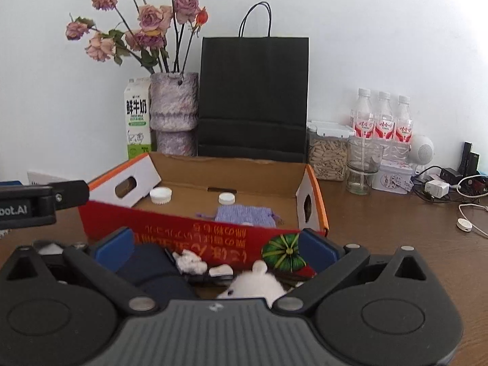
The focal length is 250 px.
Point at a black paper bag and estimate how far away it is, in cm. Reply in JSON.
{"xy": [253, 81], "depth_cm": 52.7}
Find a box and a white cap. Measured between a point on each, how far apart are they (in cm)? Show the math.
Box: at (287, 187), depth ≈ 45.8 cm
White cap: at (161, 195), depth ≈ 44.0 cm
Offset across the image ≈ 23.0 cm
Depth offset = 45.8 − 44.0 = 1.8 cm
Straight-line distance = √(offset across the image² + depth offset²) = √(23.0² + 1.8²) = 23.1 cm
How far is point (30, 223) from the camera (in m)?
0.109
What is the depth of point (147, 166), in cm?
48.7
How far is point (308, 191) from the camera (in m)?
0.370
